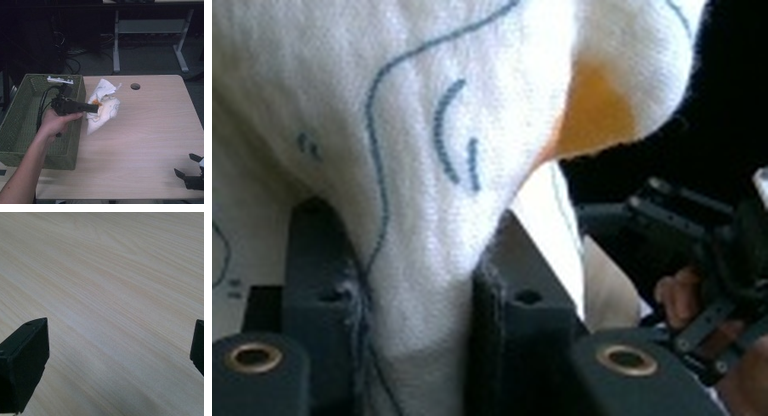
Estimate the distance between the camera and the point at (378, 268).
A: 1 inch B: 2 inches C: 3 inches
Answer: C
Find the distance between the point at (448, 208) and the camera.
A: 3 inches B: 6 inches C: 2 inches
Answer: A
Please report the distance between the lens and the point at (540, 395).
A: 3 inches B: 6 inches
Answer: A
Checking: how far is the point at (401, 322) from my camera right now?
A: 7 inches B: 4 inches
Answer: B
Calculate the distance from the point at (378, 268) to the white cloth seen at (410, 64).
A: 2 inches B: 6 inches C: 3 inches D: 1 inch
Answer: D
